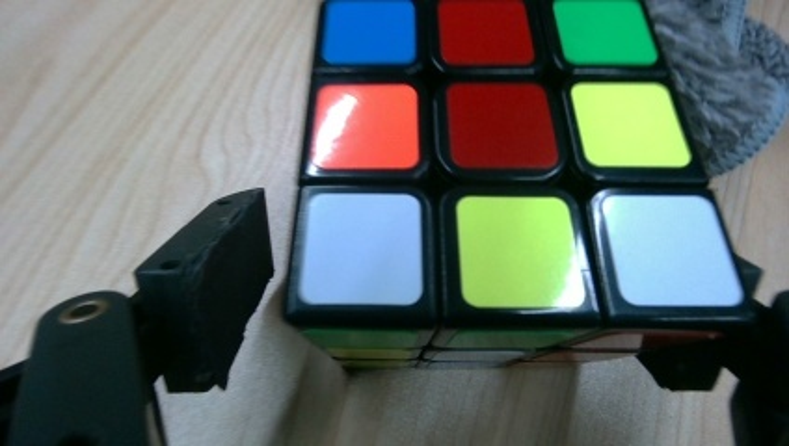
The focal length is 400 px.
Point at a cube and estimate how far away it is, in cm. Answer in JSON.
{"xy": [494, 186], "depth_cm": 6.0}
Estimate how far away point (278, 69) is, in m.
0.136
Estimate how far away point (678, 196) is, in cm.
5.8
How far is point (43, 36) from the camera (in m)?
0.143
